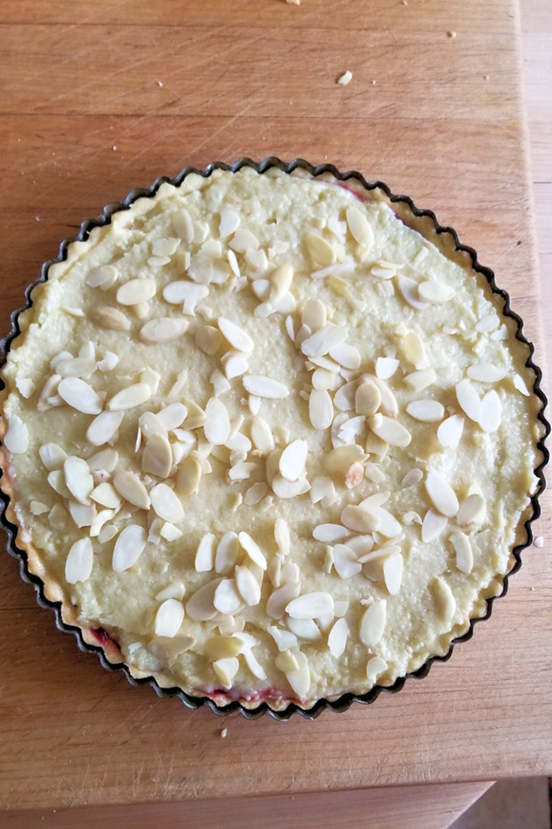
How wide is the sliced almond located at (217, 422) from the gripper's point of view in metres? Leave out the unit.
0.012
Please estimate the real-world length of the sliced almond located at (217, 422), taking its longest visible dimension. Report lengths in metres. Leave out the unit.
0.022
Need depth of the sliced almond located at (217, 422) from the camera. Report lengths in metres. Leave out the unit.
0.518
